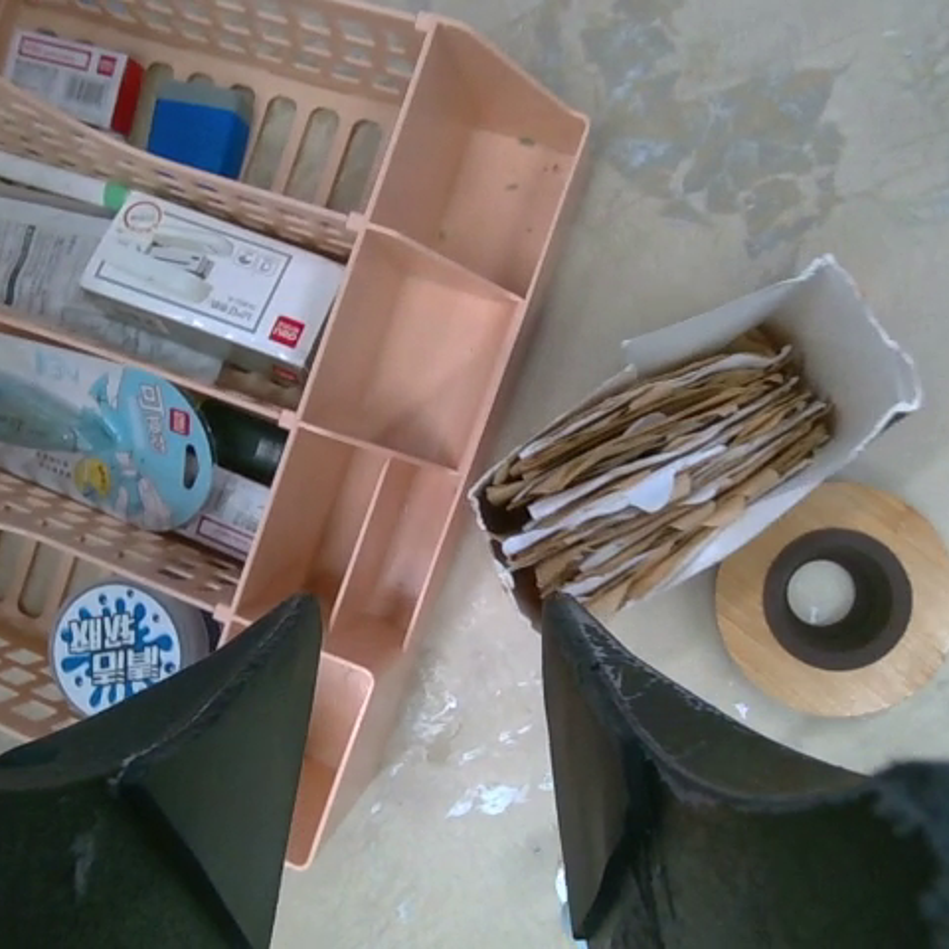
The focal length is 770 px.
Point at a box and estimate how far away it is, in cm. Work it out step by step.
Position in the image: (236, 295)
Edge pixels: (187, 343), (232, 227)
Apparent span = √((232 − 187)² + (343 − 227)²) = 124 px
Actual span ≈ 5.6 cm
Depth = focal length × actual span / apparent span = 770 × 5.6 / 124 = 34.8 cm
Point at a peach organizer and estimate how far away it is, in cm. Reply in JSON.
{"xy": [408, 157], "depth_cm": 30.8}
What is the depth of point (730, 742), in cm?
7.9
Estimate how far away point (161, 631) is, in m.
0.318
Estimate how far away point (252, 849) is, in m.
0.098
